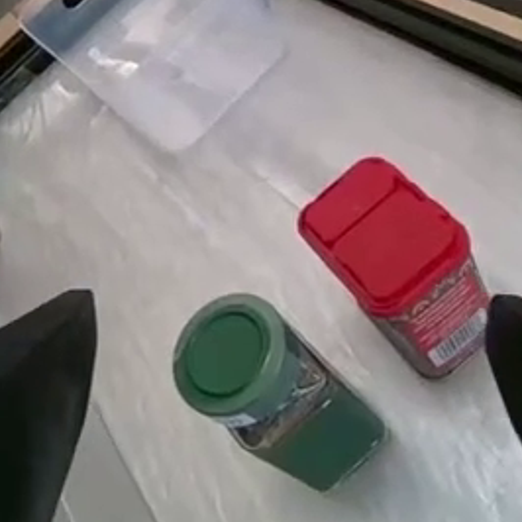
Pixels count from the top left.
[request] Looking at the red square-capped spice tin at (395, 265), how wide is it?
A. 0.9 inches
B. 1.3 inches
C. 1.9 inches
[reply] C
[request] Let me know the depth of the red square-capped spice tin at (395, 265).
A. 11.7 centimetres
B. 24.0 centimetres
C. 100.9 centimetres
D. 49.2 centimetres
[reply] B
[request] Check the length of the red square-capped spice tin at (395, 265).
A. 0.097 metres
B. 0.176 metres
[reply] A
